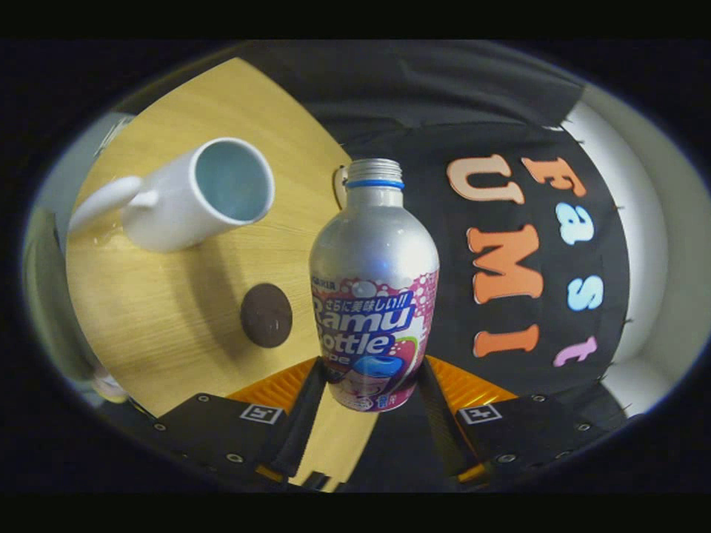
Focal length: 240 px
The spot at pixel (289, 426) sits 6.5 centimetres from the camera.
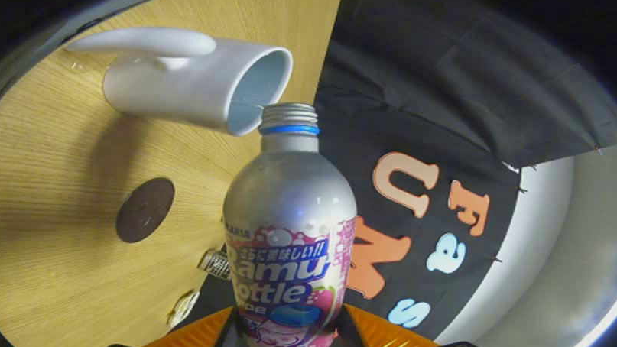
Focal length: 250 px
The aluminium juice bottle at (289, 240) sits 9.2 centimetres from the camera.
